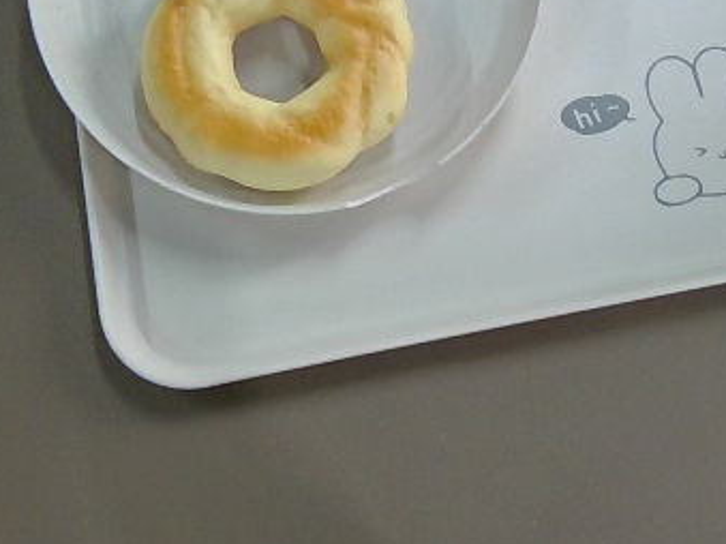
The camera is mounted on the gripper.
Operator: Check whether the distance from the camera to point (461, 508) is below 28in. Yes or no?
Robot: Yes.
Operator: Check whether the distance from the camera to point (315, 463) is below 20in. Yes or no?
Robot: Yes.
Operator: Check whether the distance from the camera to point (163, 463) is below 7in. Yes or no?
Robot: No.
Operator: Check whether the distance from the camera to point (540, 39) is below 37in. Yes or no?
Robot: Yes.
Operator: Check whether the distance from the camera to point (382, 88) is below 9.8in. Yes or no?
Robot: No.
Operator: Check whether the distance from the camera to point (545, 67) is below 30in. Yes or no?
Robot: Yes.
